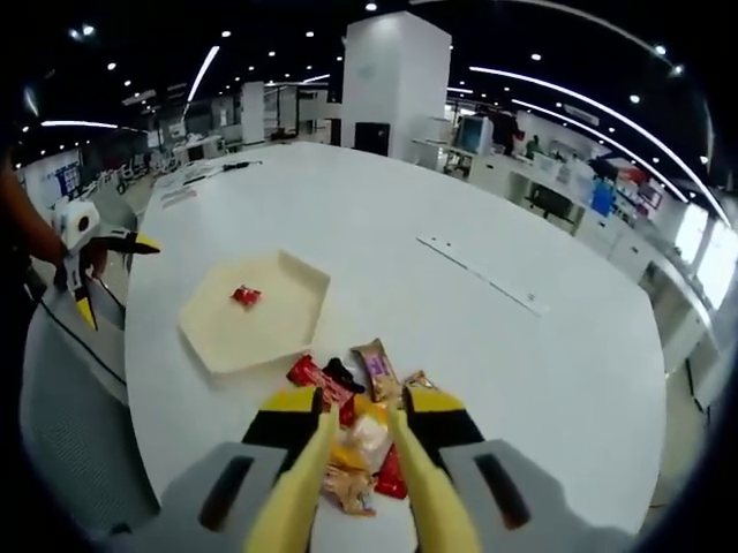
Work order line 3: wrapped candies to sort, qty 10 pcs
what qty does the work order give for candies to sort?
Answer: 10 pcs
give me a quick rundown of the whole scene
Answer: A big white table in an open office or lab, with a shallow hexagonal tray and a pile of wrapped snacks or candies near the gripper's yellow-tipped fingers. Another gripper with yellow tips is at the left edge, by someone's arm. Behind the table are a white pillar, desks and a dark ceiling with strip lights.
How much farther away does point <390, 150> sit than point <364, 171>? A rough figure will do.
Answer: 1.67 m
Depth-wise, the hexagonal tray near <251, 313> or point <347, 93>: which comes first?
Answer: the hexagonal tray near <251, 313>
If I drew a straight line from point <504, 202> to the hexagonal tray near <251, 313>, how long would it be? A rough figure will do.
Answer: 0.91 m
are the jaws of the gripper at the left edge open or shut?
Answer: Open
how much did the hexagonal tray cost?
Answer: Can't tell the price of the tray from a photo.
